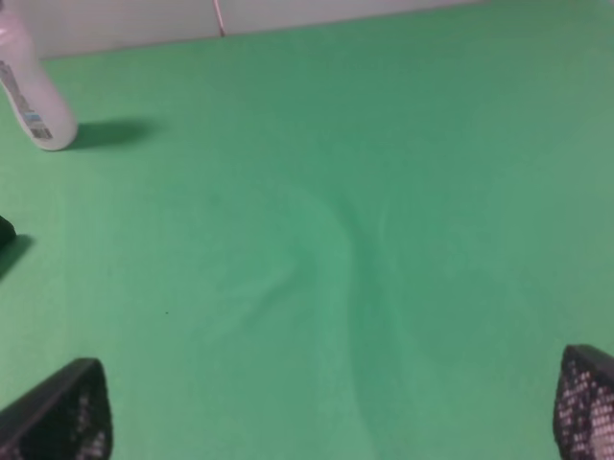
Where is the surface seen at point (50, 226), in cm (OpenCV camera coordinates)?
(-21.2, -0.4, 48.3)

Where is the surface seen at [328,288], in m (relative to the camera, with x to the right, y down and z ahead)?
(0.014, 0.042, 0.420)

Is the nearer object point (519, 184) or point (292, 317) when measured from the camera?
point (292, 317)

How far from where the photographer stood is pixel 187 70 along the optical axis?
617 millimetres

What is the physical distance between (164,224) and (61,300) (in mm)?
95

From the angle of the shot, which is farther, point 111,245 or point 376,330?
point 111,245

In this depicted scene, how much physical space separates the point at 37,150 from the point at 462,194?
38.6cm

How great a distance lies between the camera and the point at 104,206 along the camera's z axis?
495mm

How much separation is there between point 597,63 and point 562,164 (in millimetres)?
154

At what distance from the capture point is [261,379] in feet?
1.242

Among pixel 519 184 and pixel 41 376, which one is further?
pixel 519 184

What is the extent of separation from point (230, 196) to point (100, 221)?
10.8 centimetres

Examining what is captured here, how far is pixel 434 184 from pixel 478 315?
0.419 ft

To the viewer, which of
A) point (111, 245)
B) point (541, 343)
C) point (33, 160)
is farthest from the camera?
point (33, 160)

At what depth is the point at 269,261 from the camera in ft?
1.449

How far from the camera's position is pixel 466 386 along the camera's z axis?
14.32 inches

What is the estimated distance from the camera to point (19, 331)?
41.9 centimetres

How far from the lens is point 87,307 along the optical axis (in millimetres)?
428

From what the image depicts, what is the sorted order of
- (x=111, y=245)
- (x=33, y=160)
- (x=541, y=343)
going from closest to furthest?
(x=541, y=343) < (x=111, y=245) < (x=33, y=160)

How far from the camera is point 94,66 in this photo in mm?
634

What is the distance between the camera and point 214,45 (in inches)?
25.37

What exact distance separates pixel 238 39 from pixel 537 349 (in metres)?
0.454

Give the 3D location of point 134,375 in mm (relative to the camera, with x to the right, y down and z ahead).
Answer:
(-115, 95, 388)
